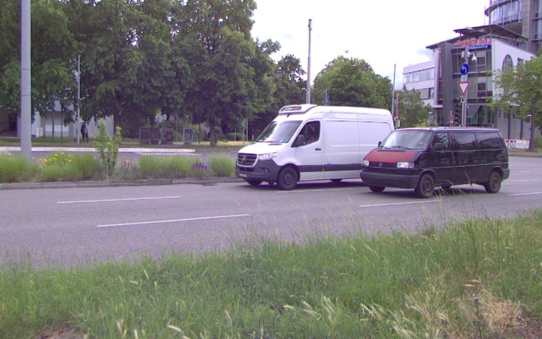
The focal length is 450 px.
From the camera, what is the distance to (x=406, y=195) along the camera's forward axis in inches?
489

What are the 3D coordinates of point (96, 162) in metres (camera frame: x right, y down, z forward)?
(-5.64, -0.21, 14.05)

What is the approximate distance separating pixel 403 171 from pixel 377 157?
3.96ft

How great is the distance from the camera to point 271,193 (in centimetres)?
1180

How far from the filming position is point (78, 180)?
41.9 ft

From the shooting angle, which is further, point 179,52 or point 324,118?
point 179,52

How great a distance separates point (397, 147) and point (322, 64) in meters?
68.1

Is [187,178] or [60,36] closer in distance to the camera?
[187,178]

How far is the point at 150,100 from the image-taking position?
32.2 metres

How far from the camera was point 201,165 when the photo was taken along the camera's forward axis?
1568 centimetres

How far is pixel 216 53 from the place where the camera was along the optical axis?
32.0 metres

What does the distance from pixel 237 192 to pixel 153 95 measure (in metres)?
21.8

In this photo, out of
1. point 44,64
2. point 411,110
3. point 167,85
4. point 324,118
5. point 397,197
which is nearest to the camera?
point 397,197

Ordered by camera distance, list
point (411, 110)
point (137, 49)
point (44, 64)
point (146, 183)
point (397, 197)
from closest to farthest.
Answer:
point (397, 197), point (146, 183), point (44, 64), point (137, 49), point (411, 110)

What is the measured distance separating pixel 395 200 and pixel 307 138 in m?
3.74

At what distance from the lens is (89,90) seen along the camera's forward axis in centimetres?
3183

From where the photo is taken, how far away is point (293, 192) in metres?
12.2

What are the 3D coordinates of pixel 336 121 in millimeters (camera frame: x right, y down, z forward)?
(2080, -1501, 14986)

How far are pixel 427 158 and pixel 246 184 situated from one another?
5.13 meters

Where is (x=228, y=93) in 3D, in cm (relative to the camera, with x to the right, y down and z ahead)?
(-338, -577, 3503)

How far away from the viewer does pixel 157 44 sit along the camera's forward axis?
1194 inches

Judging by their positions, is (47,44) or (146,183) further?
(47,44)

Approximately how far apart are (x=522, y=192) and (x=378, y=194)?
4.46 meters
